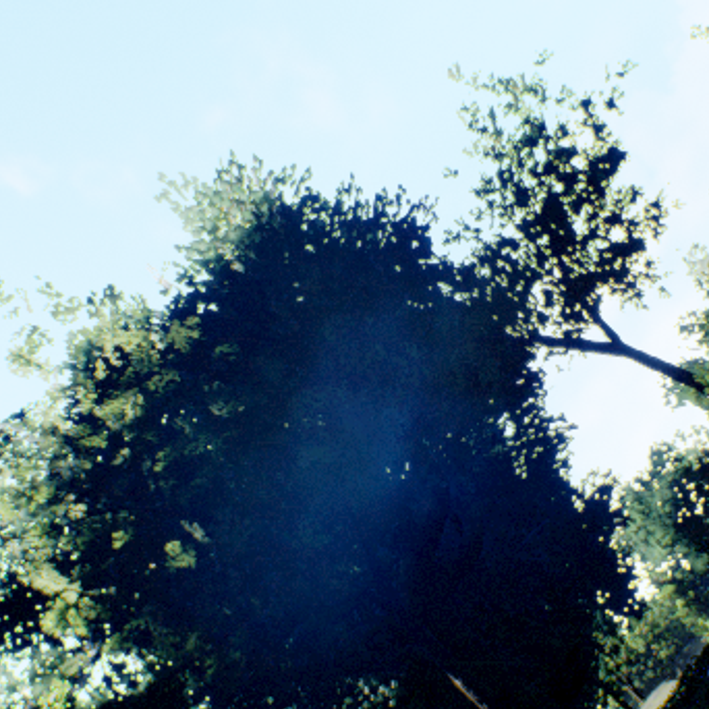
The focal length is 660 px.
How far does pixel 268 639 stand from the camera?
22.0m

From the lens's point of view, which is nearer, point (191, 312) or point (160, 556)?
point (160, 556)

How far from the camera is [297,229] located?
944 inches

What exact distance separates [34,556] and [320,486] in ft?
35.7

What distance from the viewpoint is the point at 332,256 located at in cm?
2680

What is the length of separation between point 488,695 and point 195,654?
410 inches

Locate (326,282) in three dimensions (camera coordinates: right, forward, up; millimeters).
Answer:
(-991, 26929, 2808)

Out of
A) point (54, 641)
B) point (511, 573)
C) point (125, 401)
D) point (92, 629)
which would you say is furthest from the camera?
point (511, 573)

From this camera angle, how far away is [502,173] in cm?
2705

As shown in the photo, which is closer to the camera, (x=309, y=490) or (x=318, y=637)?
(x=318, y=637)

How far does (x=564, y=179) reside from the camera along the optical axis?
23.3 metres

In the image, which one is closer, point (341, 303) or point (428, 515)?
point (341, 303)

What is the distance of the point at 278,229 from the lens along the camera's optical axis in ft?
85.5

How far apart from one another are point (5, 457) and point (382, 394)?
18.9 meters

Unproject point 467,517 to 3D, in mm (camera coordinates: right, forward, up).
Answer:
(5732, 32377, -8163)

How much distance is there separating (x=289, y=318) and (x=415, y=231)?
6099 millimetres

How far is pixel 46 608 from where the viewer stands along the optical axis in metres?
29.8

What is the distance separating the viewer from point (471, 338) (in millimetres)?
29610

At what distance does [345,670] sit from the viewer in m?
25.4

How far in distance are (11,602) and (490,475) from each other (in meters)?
25.1

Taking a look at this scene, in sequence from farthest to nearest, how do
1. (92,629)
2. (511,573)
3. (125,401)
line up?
(511,573)
(92,629)
(125,401)

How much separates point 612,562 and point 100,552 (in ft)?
110

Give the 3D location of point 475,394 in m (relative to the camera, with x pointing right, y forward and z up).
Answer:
(6.00, 31.76, -2.01)
